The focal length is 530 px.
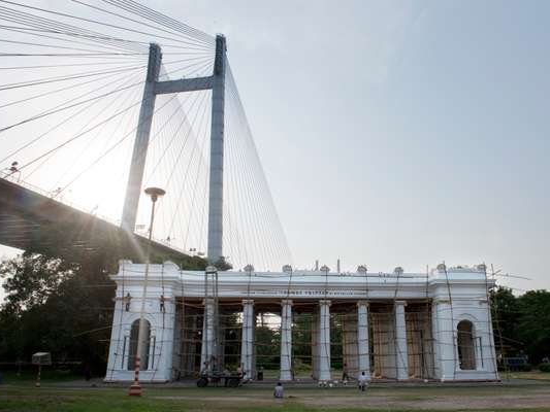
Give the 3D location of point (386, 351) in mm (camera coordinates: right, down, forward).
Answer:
(9784, 12817, 46146)

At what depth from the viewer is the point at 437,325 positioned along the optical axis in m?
40.4

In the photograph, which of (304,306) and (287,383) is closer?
(287,383)

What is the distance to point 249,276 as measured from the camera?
4107cm

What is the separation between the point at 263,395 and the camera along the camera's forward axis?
92.4ft

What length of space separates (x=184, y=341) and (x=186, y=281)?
5.02m

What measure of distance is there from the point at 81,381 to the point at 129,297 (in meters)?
7.37

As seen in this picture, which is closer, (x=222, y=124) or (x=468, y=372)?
(x=468, y=372)

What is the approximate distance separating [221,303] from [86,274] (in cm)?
1303

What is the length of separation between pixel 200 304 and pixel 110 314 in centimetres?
1059

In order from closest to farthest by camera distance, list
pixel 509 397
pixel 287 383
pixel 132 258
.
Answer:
pixel 509 397, pixel 287 383, pixel 132 258

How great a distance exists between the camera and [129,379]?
37688 mm

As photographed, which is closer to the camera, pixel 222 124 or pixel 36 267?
pixel 36 267

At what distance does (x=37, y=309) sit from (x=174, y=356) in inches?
498

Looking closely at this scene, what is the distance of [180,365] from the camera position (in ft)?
144

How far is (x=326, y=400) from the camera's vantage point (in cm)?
2494

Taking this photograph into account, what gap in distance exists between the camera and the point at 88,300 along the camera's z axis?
148 feet

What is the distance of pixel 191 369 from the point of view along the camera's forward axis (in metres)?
47.4

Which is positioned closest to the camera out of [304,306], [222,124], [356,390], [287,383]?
[356,390]

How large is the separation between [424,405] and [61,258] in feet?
116

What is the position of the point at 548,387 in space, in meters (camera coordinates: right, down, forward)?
(17.12, 11.40, 32.73)

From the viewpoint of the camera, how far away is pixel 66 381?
130 feet

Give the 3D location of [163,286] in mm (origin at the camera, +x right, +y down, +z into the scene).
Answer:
(-8323, 6056, 39591)
